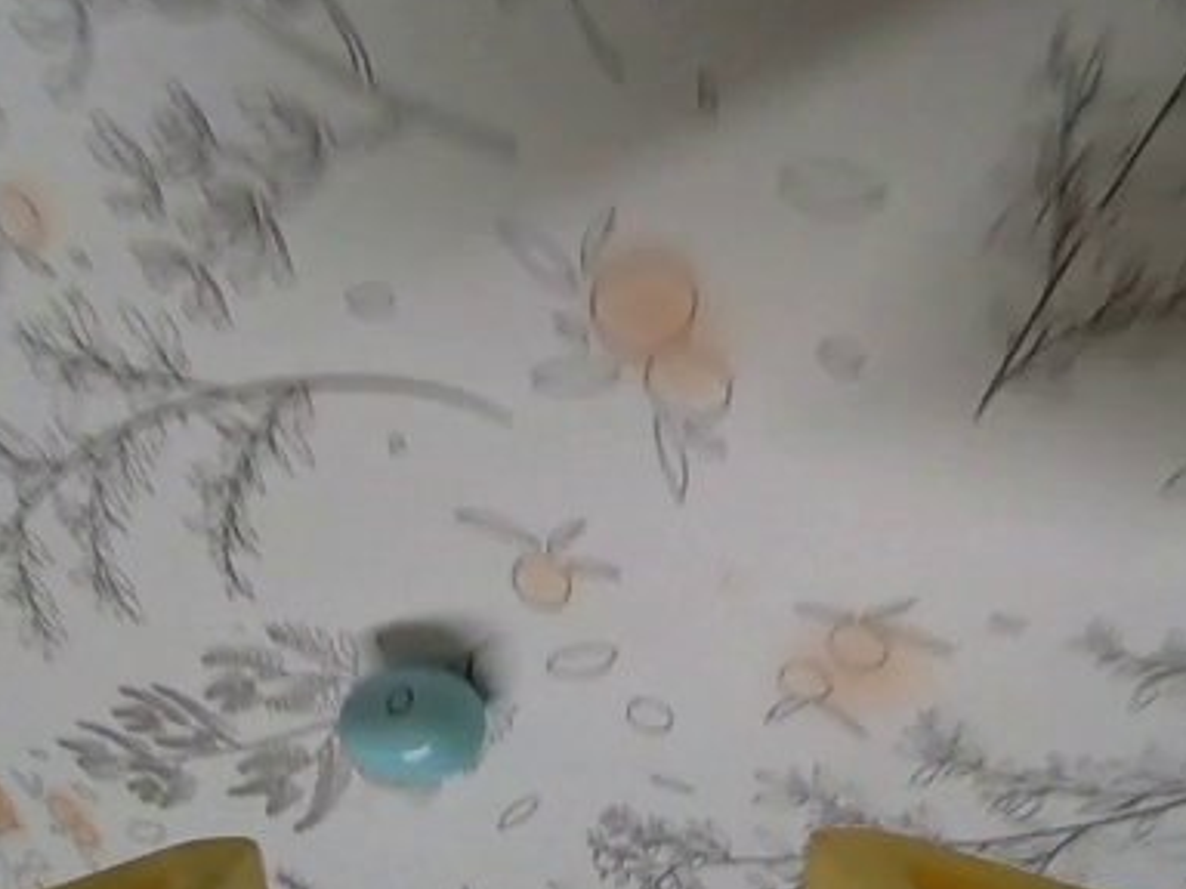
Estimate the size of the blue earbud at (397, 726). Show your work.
Physical size ≈ 2.0 cm
Endpoints: (341, 726), (486, 726)
Size in pixels = 486 - 341 = 145 px
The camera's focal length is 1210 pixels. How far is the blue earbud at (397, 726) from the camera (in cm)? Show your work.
Depth = focal length * physical size / size in pixels = 1210 * 2.0 / 145 = 16.7 cm
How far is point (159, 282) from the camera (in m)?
0.162
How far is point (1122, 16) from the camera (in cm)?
9.8
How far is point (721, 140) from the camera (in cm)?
11.9
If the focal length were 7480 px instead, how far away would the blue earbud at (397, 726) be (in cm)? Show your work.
Depth = focal length * physical size / size in pixels = 7480 * 2.0 / 145 = 103.2 cm
